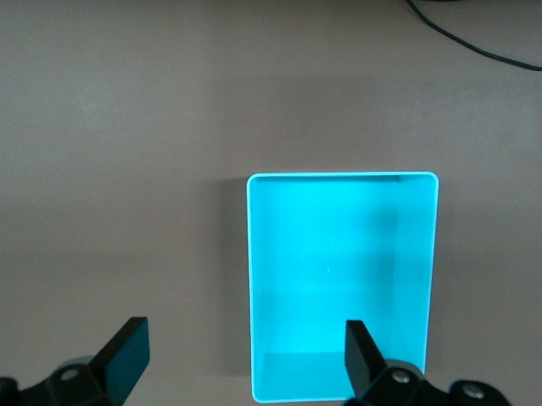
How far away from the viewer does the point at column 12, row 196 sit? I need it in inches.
20.3 inches

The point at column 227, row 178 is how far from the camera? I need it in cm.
51.7 centimeters

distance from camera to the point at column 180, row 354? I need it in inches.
21.9 inches

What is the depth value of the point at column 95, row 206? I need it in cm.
52.0 centimeters

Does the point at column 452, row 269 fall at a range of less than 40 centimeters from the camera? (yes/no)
no

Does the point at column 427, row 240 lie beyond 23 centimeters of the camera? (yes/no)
yes

